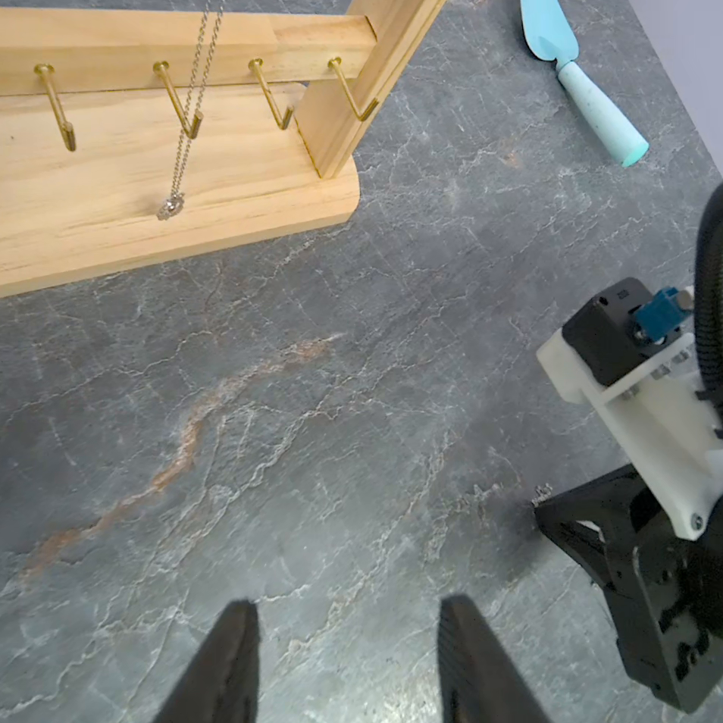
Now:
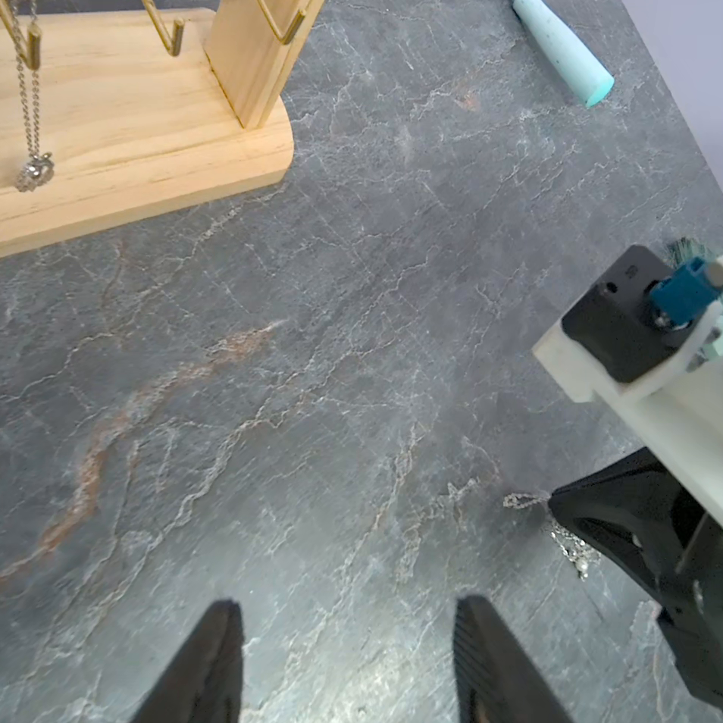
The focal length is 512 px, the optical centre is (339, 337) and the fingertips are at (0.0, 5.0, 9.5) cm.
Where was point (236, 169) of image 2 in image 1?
[313, 210]
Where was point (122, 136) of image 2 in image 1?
[228, 181]
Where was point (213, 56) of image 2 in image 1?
[300, 121]
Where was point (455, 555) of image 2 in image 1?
[477, 547]
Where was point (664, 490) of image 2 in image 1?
[629, 489]
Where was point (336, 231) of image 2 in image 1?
[389, 264]
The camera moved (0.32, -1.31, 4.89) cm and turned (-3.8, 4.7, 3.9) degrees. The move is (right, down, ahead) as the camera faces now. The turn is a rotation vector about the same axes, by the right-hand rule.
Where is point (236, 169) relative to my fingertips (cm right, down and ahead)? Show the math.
Same point in image 1: (313, 210)
Lens distortion: small
Corrected for the turn = (313, 210) rotated by (3.8, -4.7, -3.9) degrees = (260, 176)
Disparity in x = 260 - 236 = 24 px
Pixels from centre = 260 - 339 = -79 px
Depth = (focal length * move right - pixels from centre * move ahead) / disparity = (512 * 0.32 - (-79) * 4.89) / 24 = (163.84 - (-386.31)) / 24 = 550.15 / 24 = 22.9 cm
Right of the camera ≈ -4.6 cm
Down from the camera ≈ -7.1 cm
From the fingertips = (right, down, depth) - fingertips = (-4.6, -7.1, 22.9) - (0.0, 5.0, 9.5) = (-4.6, -12.1, 13.4) cm
Between the fingers? no
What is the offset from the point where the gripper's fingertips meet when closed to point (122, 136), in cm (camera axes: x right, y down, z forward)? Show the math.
Same point in image 1: (228, 181)
Lens distortion: small
Corrected for the turn = (228, 181) rotated by (3.8, -4.7, -3.9) degrees = (168, 149)
Disparity in x = 168 - 122 = 46 px
Pixels from centre = 168 - 339 = -171 px
Depth = (focal length * move right - pixels from centre * move ahead) / disparity = (512 * 0.32 - (-171) * 4.89) / 46 = (163.84 - (-836.19)) / 46 = 1000.03 / 46 = 21.7 cm
Right of the camera ≈ -9.2 cm
Down from the camera ≈ -8.0 cm
From the fingertips = (right, down, depth) - fingertips = (-9.2, -8.0, 21.7) - (0.0, 5.0, 9.5) = (-9.2, -13.0, 12.2) cm
Between the fingers? no
